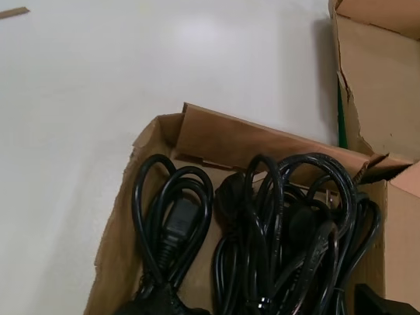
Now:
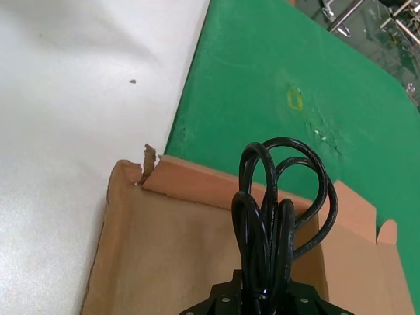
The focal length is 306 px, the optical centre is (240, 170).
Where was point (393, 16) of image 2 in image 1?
out of view
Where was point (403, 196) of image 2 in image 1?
out of view
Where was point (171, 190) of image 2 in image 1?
[355, 12]
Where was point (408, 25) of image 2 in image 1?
out of view
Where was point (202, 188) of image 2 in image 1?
[378, 7]
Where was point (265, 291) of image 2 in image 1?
moved
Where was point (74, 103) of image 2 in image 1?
out of view
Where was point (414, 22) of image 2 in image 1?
out of view
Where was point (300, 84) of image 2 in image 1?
out of view
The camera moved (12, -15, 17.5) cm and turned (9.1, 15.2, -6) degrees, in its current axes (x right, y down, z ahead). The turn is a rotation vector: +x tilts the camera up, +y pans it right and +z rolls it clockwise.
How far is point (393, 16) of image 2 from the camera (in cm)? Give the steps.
Match in image 1: out of view, so can't triangulate
Depth by eye ≈ 403.9 cm
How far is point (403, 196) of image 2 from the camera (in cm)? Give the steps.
Match in image 1: out of view, so can't triangulate
Depth by eye ≈ 55.3 cm
